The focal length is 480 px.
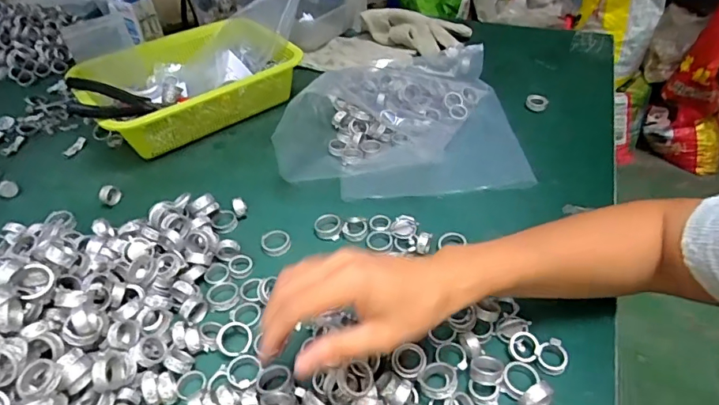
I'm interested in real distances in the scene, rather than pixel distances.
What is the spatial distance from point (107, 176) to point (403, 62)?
441mm

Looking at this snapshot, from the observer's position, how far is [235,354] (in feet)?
1.33

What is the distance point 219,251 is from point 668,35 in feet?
5.39

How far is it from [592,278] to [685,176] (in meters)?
1.56

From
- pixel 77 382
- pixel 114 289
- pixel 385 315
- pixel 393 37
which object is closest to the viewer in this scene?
pixel 385 315

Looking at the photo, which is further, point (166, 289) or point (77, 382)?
point (166, 289)

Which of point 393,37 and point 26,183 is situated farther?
point 393,37

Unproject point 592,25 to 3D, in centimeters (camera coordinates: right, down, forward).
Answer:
(73.6, -55.6, 144.2)

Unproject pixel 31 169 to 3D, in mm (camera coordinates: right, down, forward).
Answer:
(-395, -42, 611)

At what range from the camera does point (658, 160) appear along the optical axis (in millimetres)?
1625

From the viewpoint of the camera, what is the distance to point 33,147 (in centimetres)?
64.4

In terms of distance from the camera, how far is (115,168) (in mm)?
616

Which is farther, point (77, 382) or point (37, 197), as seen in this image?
point (37, 197)

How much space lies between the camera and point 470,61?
0.71 metres

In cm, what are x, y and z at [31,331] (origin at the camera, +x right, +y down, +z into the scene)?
(-22.9, 8.9, 36.0)

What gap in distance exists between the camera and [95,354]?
0.38m

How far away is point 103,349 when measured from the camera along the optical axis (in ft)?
1.27

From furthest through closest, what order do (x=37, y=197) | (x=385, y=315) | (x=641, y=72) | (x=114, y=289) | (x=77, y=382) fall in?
(x=641, y=72)
(x=37, y=197)
(x=114, y=289)
(x=77, y=382)
(x=385, y=315)

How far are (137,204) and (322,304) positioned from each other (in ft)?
1.17

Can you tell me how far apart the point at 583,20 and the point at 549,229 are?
147.8 cm

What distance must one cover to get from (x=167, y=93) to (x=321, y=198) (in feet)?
0.87

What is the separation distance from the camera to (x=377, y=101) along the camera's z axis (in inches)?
25.86

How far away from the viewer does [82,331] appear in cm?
37.0
